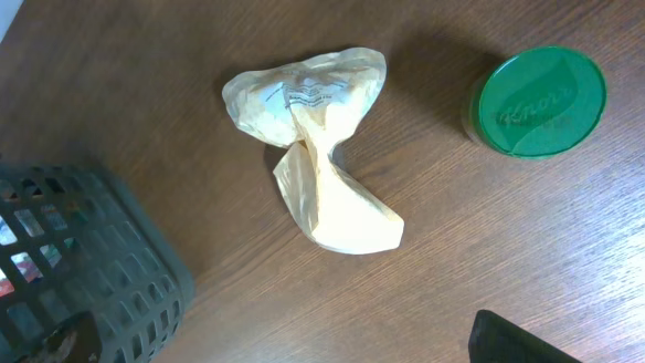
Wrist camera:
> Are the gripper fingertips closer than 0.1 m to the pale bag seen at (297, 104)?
No
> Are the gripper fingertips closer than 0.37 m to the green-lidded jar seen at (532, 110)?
Yes
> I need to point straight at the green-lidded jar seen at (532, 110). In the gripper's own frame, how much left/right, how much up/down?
Right by 0.148 m / up by 0.030 m
